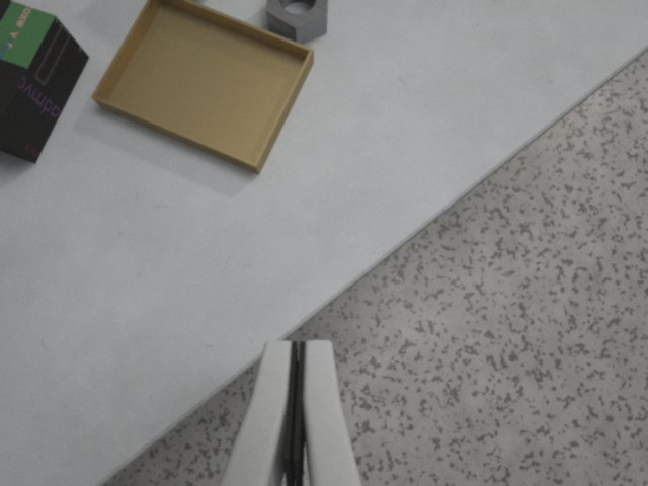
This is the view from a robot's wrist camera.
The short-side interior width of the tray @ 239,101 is 8.1 cm.
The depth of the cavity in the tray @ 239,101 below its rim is 1.3 cm.
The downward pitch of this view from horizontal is 79 deg.
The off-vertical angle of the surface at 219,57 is 90 deg.
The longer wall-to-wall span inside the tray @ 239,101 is 10.8 cm.
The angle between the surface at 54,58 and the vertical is 0 deg.
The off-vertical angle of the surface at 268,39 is 2 deg.
